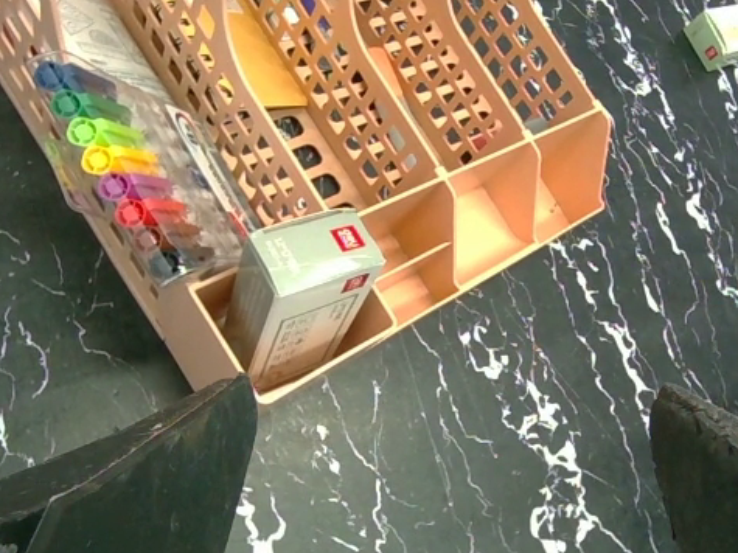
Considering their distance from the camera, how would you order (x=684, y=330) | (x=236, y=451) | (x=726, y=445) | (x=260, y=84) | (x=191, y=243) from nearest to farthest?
(x=726, y=445)
(x=236, y=451)
(x=191, y=243)
(x=260, y=84)
(x=684, y=330)

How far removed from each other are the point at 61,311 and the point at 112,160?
4.98 inches

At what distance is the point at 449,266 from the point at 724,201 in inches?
15.20

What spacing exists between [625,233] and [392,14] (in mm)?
267

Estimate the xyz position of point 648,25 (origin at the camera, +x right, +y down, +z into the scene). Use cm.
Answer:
(30.1, -27.0, 70.0)

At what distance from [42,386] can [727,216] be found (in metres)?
0.606

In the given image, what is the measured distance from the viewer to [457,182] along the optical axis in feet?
1.412

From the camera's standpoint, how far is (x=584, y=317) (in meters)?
0.517

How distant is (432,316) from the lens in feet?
1.520

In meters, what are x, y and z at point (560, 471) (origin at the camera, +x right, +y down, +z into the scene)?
(0.136, 0.138, 0.456)

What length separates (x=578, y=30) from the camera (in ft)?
2.124

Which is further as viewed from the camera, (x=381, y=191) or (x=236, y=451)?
(x=381, y=191)

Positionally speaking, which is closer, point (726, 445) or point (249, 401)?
point (726, 445)

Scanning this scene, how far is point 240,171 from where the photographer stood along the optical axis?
419mm

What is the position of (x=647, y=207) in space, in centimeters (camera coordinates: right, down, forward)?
(25.6, -6.4, 59.3)

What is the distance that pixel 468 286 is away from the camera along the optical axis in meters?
0.431

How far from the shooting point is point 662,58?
0.689 m

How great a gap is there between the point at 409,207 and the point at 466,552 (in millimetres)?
219

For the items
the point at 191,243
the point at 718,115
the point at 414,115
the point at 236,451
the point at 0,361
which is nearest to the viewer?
the point at 236,451

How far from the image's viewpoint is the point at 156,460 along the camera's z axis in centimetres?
10.6

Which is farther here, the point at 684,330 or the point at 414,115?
the point at 684,330

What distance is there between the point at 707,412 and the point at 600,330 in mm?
429

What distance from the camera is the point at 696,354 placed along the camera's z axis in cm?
55.1
